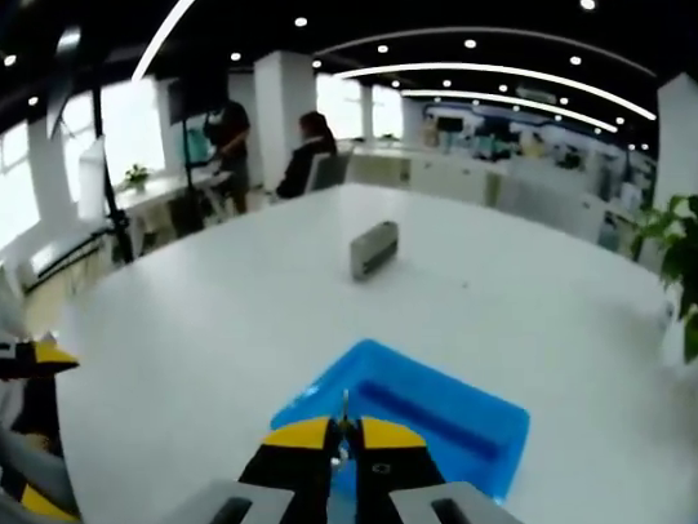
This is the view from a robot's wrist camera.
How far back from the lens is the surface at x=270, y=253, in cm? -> About 54.6 centimeters
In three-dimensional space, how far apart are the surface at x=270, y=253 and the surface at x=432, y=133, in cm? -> About 534.5 centimeters
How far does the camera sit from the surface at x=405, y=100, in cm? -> About 543.3 centimeters
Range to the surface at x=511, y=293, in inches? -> About 15.7 inches
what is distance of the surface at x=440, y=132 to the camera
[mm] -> About 4778 millimeters
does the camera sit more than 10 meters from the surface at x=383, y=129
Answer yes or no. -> No
